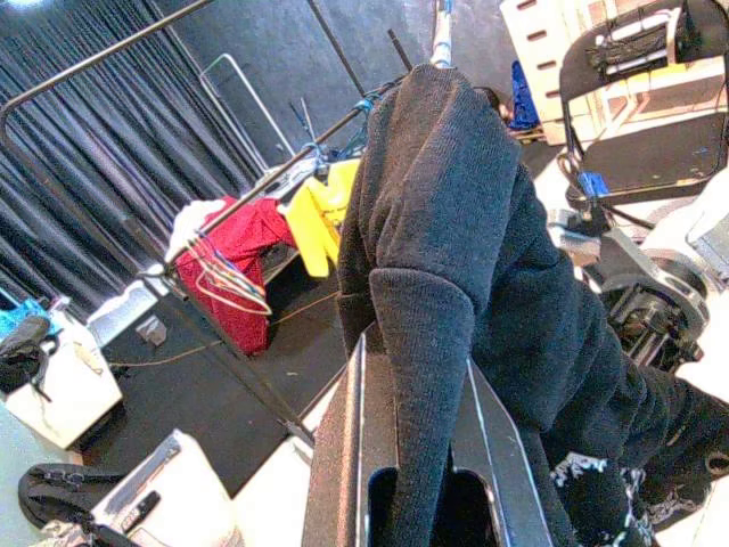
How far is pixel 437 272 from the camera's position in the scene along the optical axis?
0.264 feet

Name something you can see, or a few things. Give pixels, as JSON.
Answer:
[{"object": "clothes rack", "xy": [268, 179]}]

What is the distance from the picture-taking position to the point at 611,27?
3.611 ft

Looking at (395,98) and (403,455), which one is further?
(395,98)

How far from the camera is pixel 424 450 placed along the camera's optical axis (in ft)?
0.21

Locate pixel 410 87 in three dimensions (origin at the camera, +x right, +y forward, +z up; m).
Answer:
(0.011, 0.121, 0.049)

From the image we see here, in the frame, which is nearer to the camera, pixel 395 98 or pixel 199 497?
pixel 395 98

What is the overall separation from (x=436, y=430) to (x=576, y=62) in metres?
1.36

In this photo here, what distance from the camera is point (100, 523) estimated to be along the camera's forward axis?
3.716 ft

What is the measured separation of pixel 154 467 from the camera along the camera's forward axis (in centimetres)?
122.3

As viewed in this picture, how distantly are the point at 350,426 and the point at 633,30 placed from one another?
50.81 inches

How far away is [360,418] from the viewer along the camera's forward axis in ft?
0.23

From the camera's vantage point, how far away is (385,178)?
118mm

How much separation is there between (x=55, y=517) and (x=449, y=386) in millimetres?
1795

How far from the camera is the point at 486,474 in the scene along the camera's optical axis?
0.06 m

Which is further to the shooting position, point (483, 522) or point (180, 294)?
point (180, 294)

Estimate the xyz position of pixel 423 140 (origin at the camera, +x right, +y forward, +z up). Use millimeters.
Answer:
(13, 107, 31)
